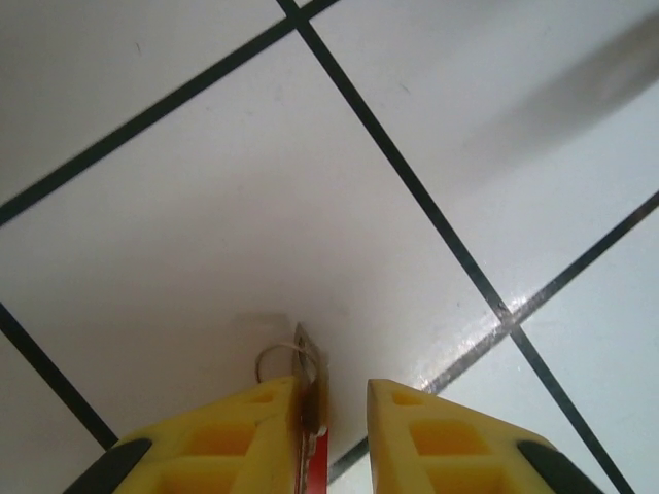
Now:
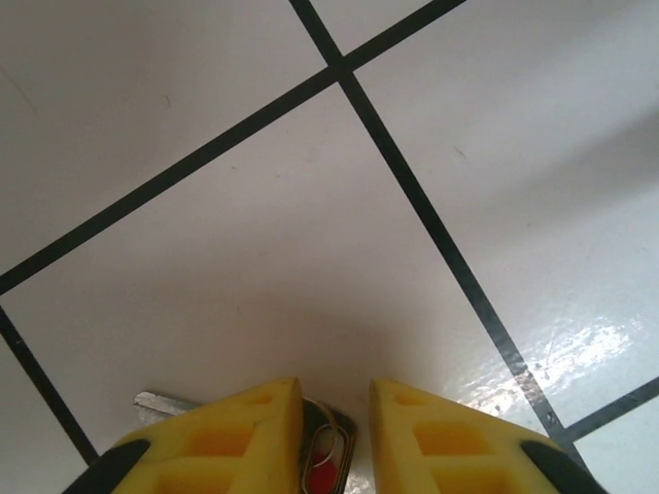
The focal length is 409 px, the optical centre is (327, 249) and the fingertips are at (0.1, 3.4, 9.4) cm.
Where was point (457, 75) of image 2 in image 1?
[395, 23]
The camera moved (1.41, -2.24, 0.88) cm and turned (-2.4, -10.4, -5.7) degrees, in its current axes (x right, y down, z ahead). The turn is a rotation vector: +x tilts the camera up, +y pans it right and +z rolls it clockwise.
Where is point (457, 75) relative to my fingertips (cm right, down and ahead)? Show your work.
In image 1: (395, 23)
Lens distortion: small
Without the rotation = (395, 23) rotated by (2.4, 10.4, 5.7) degrees = (503, -1)
Disparity in y = -1 - 75 = -76 px
Pixels from centre = -1 - 249 = -250 px
Depth = (focal length · move down - pixels from centre · move ahead) / disparity = (409 · (-2.24) - (-250) · 0.88) / (-76) = (-916.16 - (-220)) / (-76) = -696.16 / (-76) = 9.2 cm
Right of the camera = (x - centre x) · depth / focal length = (457 - 327) · 9.2 / 409 = 2.9 cm
Down from the camera = (y - centre y) · depth / focal length = (75 - 249) · 9.2 / 409 = -3.9 cm
Offset = (right, down, depth) - fingertips = (2.9, -3.9, 9.2) - (0.1, 3.4, 9.4) = (2.8, -7.3, -0.2) cm
Between the fingers? no
